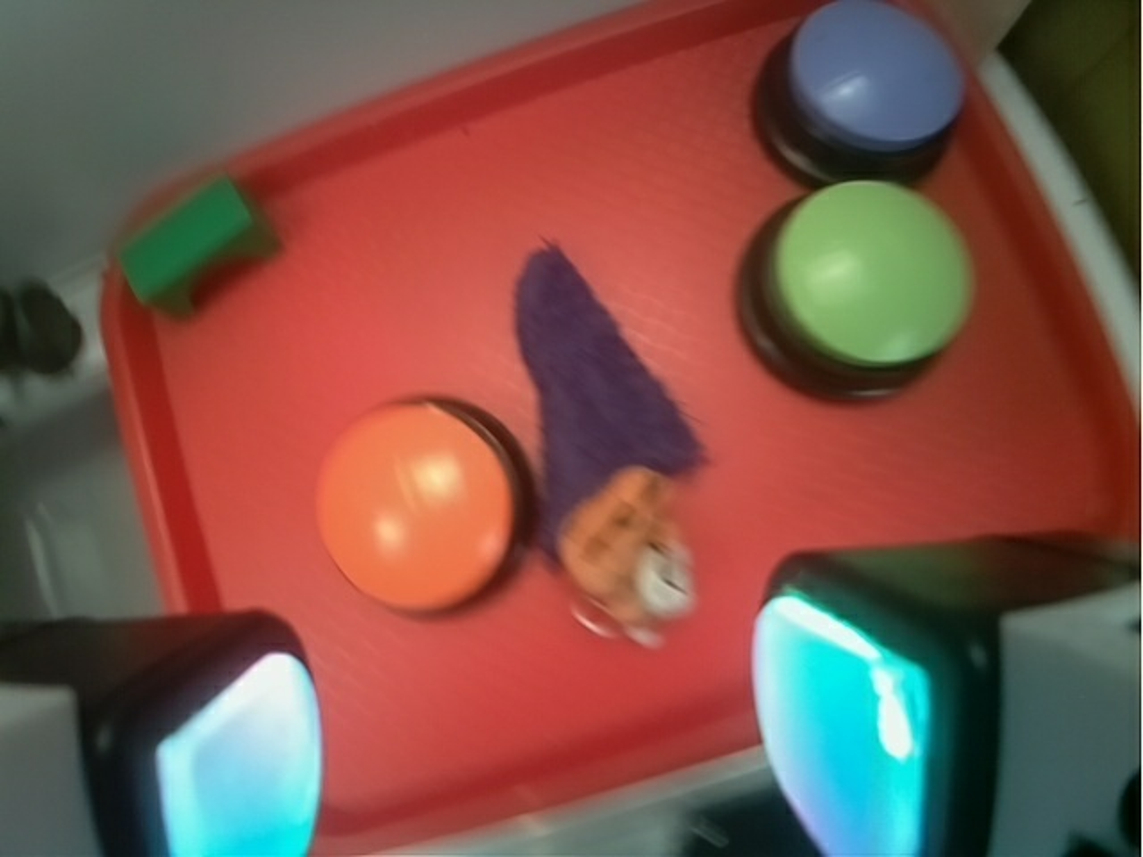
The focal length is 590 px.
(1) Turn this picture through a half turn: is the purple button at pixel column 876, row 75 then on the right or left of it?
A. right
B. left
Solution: B
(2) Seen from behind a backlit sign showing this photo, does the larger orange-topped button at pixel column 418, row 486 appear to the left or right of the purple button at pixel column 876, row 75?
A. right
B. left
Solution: A
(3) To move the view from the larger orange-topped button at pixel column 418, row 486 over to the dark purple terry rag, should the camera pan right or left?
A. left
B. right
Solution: B
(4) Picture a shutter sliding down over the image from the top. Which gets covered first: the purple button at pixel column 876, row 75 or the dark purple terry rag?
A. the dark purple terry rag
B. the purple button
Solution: B
